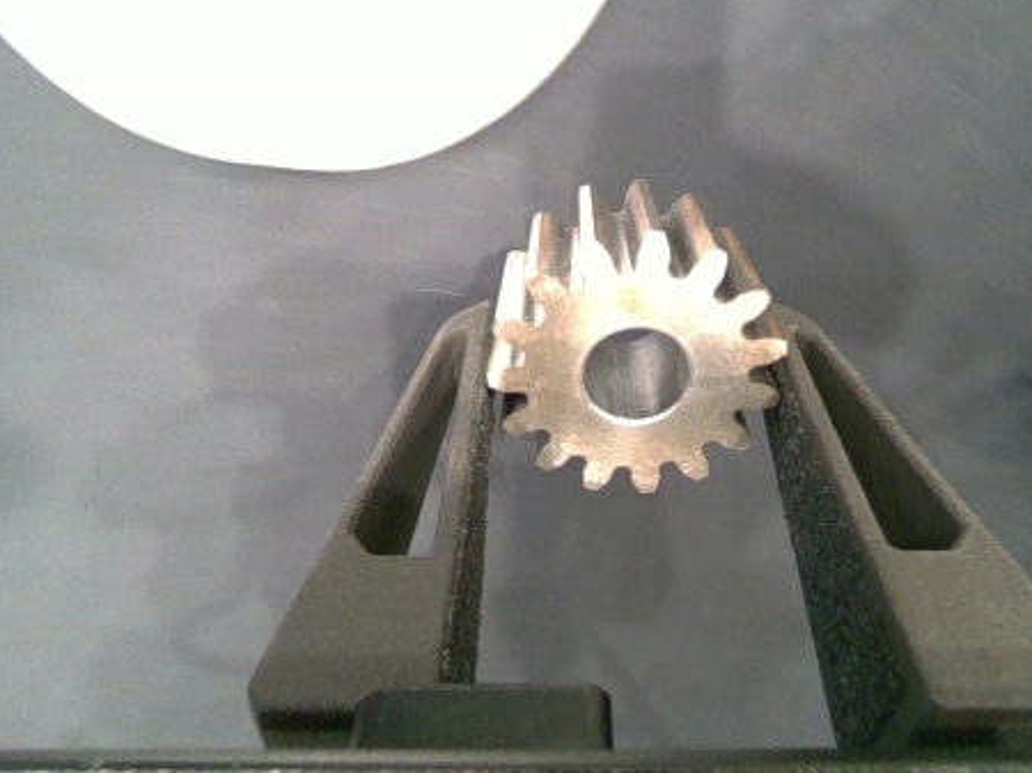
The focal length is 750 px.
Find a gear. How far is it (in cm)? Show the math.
Pixel: (627, 356)
Endpoints: (497, 320), (786, 355)
Size in pixels = sqrt((786 - 497)^2 + (355 - 320)^2) = 291 px
Actual size: about 3.9 cm
Depth = focal length * actual size / size in pixels = 750 * 3.9 / 291 = 10.1 cm
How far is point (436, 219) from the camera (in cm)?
16.8
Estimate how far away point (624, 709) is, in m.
0.216
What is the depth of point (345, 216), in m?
0.169
